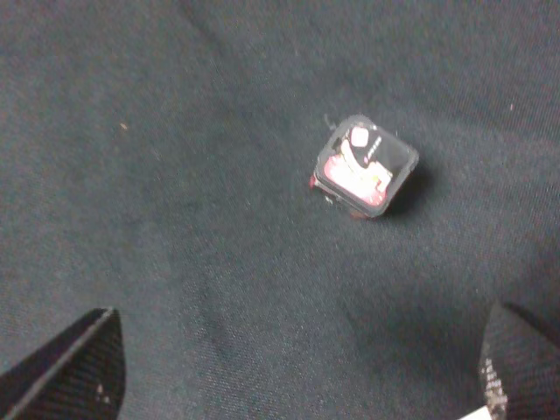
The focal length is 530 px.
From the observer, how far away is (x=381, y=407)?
1.110 feet

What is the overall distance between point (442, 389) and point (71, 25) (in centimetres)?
33.7

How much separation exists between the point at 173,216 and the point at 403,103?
0.550 ft

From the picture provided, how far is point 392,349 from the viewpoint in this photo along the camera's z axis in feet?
1.117

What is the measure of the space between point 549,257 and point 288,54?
8.40 inches

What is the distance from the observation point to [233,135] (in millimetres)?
350

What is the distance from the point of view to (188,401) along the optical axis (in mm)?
338

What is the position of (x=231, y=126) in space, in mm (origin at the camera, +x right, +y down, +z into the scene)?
(-31, -53, 350)

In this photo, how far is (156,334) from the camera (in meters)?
0.341

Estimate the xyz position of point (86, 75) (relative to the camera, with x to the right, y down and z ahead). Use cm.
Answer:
(-12.7, -8.7, 35.3)

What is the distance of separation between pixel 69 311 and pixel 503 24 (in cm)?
33.8

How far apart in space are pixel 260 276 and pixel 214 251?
3.3 centimetres

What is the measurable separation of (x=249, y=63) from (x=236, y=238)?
116 millimetres

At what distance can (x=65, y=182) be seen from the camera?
1.142 ft

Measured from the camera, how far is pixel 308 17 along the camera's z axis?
35.4 cm

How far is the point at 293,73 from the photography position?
1.156ft

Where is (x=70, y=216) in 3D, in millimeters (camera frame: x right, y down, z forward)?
(-135, 6, 346)

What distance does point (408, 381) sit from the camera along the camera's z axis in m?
0.339
